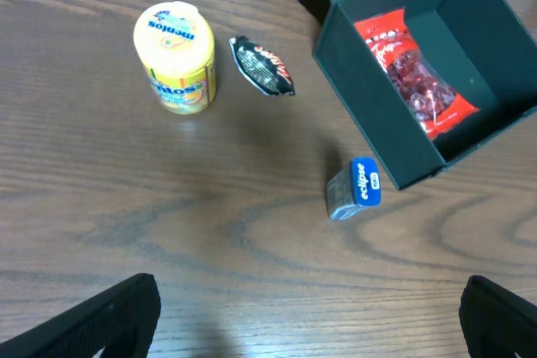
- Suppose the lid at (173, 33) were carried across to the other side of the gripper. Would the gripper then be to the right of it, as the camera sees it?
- No.
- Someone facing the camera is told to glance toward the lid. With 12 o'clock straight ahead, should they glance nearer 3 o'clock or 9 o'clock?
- 3 o'clock.
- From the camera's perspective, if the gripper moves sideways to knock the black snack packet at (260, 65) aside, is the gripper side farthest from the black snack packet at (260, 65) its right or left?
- Right.
